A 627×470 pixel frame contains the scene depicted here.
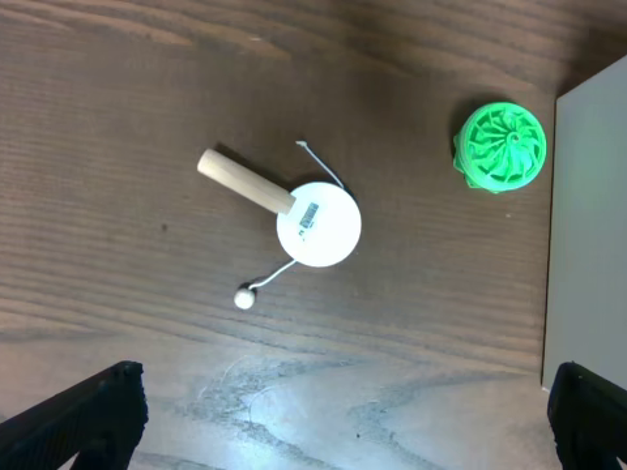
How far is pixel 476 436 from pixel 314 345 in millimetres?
117

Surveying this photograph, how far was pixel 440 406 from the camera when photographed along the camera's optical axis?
0.258 meters

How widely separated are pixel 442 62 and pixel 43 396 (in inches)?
12.55

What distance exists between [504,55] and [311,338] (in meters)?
0.219

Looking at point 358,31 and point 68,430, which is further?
point 358,31

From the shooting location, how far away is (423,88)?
266 millimetres

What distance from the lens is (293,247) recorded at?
0.829 feet

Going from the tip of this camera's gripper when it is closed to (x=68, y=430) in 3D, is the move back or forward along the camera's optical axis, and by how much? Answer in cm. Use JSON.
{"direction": "back", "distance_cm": 1.8}

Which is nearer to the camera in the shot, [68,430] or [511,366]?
[68,430]

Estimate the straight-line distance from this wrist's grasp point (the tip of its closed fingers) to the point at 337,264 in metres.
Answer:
0.168

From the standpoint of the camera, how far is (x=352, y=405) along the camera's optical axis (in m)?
0.259

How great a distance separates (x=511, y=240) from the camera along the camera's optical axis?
0.261 m

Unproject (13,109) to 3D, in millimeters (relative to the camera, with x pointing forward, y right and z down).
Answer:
(268, -181, -76)

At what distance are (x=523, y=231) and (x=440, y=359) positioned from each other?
9.6 centimetres

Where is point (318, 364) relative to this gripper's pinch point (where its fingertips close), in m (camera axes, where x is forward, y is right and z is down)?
(0.165, -0.002, 0.046)

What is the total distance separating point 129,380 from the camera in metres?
0.095

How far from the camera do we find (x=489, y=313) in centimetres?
26.0

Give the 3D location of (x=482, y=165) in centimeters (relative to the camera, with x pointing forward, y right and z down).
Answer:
(23.9, 9.8, -4.0)

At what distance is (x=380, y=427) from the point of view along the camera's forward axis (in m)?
0.258

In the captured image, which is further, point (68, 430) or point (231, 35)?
point (231, 35)

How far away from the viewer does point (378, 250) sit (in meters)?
0.262

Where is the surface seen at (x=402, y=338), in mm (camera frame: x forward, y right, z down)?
(260, 56, 64)

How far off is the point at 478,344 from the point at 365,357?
0.236ft

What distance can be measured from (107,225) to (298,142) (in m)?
0.126

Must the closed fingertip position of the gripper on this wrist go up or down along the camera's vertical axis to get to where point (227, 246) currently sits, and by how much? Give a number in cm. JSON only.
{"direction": "up", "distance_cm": 2.7}
